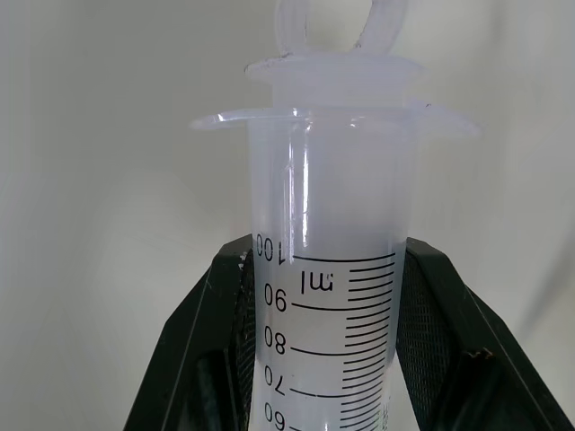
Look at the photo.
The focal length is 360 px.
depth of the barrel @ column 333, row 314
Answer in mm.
75 mm.
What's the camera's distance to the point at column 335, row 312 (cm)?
It's roughly 7.5 cm from the lens.
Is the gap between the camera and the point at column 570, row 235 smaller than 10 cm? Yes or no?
no
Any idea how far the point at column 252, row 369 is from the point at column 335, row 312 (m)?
Estimated: 0.023 m.
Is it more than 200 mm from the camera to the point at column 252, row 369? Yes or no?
no
